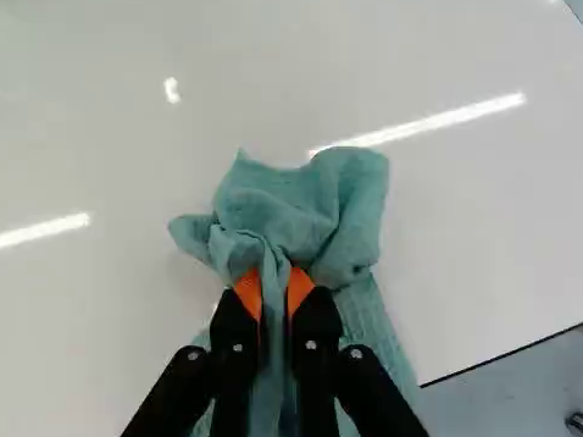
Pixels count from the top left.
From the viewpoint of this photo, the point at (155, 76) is 25.0 cm away.
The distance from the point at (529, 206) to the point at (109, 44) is 37.9 cm.
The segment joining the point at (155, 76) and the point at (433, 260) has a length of 27.2 cm.
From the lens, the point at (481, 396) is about 90.1 cm away.
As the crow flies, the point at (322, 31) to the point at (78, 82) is 22.1 cm.
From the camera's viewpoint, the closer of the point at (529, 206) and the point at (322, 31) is the point at (529, 206).
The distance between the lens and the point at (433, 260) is 21.8 cm.
